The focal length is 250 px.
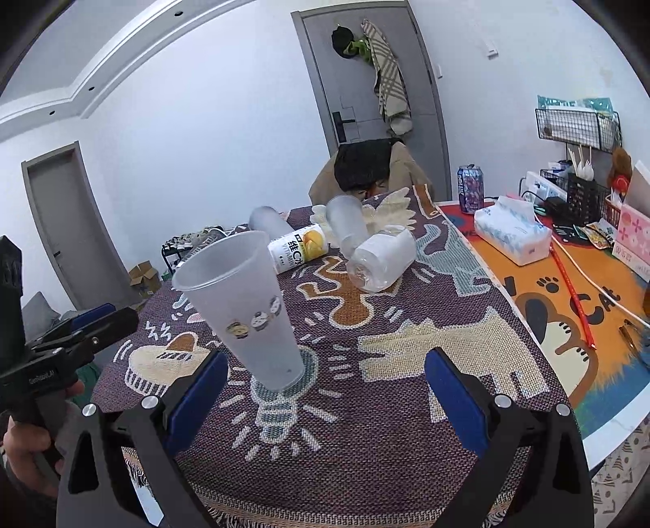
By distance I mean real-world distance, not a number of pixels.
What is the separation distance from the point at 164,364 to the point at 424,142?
1949mm

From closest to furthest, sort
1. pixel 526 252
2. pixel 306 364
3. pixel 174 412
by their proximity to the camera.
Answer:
1. pixel 174 412
2. pixel 306 364
3. pixel 526 252

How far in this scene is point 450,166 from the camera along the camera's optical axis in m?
1.59

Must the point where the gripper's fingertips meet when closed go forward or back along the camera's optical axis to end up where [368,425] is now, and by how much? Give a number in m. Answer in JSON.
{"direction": "forward", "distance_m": 0.061}

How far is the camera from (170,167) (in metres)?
1.72

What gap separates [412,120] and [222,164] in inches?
58.81

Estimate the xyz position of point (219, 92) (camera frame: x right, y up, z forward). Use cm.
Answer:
(-80.5, 143.1, 139.8)

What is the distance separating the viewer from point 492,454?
0.137 feet

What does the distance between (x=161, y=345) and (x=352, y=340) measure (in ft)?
1.06

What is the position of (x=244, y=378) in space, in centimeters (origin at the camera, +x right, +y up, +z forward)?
(-9.4, -11.8, 26.8)

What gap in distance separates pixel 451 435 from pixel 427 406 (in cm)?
3.7

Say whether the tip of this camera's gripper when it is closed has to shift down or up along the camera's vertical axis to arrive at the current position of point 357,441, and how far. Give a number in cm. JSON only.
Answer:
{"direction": "down", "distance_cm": 10.3}

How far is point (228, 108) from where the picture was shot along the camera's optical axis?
4.841 ft

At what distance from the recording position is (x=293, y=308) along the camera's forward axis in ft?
1.18

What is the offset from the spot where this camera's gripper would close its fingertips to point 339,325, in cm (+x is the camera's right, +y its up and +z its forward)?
(1.7, -2.3, 18.0)

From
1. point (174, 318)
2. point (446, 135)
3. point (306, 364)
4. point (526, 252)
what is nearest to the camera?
point (306, 364)

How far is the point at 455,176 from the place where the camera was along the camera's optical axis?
157.1cm

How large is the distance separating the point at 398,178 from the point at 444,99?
43.32 inches

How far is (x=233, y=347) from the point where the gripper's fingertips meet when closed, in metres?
0.11

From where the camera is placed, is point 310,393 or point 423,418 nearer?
point 423,418

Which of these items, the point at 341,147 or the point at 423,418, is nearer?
the point at 423,418

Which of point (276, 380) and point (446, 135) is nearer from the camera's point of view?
point (276, 380)

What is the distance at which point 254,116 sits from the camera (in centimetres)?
152.2

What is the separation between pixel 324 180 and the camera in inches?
45.12

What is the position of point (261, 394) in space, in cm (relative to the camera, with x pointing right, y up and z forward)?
(-6.8, -12.6, 24.4)

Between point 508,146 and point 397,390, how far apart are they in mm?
1218

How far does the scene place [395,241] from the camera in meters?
0.34
